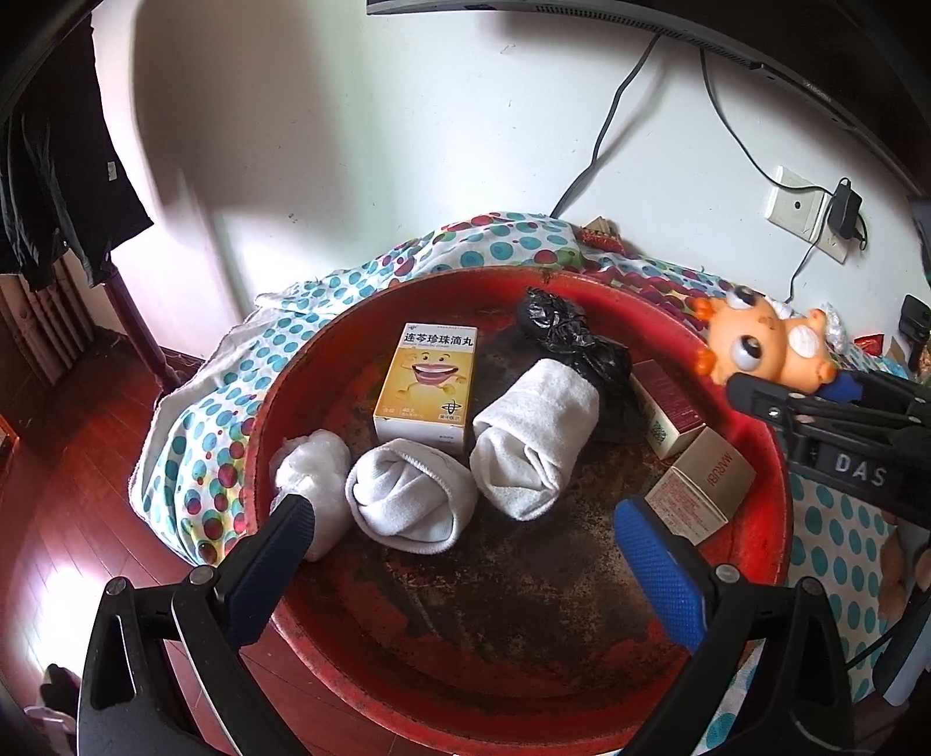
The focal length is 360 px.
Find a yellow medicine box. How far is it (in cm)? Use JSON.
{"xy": [422, 405], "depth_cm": 19.6}
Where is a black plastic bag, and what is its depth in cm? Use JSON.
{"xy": [557, 334], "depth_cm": 21.5}
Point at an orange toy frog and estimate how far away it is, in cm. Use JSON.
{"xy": [748, 339], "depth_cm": 13.9}
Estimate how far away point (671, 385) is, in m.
0.213
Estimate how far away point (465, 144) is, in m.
0.390
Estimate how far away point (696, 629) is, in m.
0.052
